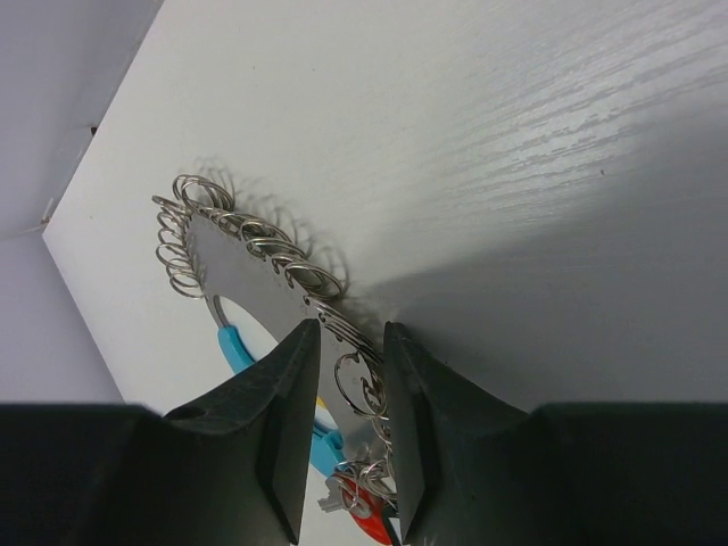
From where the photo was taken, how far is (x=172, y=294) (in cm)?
32.5

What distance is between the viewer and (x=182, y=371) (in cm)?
39.5

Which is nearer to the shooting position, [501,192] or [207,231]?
[501,192]

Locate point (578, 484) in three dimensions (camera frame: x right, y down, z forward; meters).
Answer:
(0.014, 0.014, 0.030)

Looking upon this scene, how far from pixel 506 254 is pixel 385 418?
0.079m

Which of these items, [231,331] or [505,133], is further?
[231,331]

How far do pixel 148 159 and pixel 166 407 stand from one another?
364 millimetres

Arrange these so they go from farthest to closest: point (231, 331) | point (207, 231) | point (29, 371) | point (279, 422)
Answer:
point (29, 371) > point (231, 331) > point (207, 231) > point (279, 422)

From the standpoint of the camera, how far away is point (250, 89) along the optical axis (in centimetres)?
15.7

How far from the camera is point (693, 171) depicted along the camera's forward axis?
0.244 ft

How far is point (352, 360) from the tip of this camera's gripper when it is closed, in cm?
1.6

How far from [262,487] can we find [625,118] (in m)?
0.085

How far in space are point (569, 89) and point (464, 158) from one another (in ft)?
0.091

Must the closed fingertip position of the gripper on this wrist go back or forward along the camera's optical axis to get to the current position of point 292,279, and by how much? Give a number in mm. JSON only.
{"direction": "forward", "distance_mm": 19}

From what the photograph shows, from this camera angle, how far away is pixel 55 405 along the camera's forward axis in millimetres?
33

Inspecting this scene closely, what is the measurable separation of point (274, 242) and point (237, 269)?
4.4 centimetres

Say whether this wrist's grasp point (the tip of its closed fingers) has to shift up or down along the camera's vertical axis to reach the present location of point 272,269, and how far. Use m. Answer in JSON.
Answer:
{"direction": "up", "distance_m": 0.020}

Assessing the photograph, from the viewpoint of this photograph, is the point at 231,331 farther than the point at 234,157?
Yes

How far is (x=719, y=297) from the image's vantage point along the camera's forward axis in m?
0.078

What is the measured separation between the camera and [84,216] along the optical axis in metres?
0.449

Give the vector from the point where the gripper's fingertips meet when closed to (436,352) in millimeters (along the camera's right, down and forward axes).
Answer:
(26, 6, -10)

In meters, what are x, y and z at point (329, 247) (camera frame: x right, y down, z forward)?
(-0.011, -0.009, 0.159)

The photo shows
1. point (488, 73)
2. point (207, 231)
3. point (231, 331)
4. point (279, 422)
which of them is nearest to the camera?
point (279, 422)

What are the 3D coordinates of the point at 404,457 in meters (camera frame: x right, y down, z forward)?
(0.009, 0.038, 0.090)

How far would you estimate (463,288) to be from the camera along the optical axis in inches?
4.77

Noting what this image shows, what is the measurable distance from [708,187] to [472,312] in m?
0.061

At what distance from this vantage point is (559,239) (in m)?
0.096
